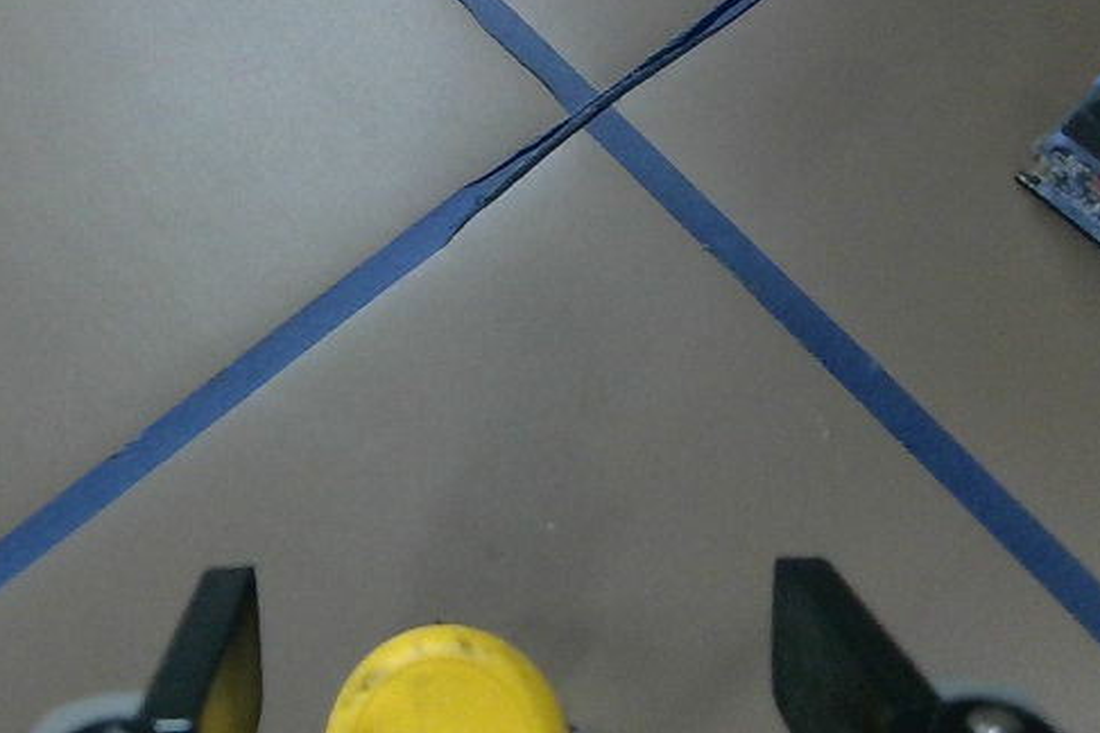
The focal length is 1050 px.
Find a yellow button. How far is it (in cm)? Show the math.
Pixel: (444, 695)
Edge pixels: (338, 696), (555, 696)
Apparent size = 555 - 338 = 217 px
Actual size: about 3.4 cm
Depth = focal length * actual size / apparent size = 1050 * 3.4 / 217 = 16.5 cm
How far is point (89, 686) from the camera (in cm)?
24.0
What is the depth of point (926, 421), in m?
0.24
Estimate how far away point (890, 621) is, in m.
0.23
